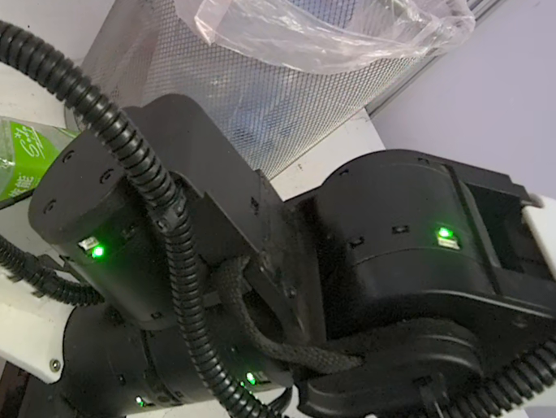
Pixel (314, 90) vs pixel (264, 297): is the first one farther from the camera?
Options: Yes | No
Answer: Yes
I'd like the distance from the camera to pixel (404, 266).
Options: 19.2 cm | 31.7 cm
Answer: 19.2 cm
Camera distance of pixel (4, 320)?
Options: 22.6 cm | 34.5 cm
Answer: 22.6 cm
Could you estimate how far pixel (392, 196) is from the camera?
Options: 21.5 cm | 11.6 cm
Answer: 21.5 cm
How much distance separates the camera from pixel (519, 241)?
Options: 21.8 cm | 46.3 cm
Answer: 21.8 cm
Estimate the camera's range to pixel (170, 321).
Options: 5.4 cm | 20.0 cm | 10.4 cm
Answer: 20.0 cm
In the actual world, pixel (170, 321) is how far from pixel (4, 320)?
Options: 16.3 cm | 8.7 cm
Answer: 8.7 cm
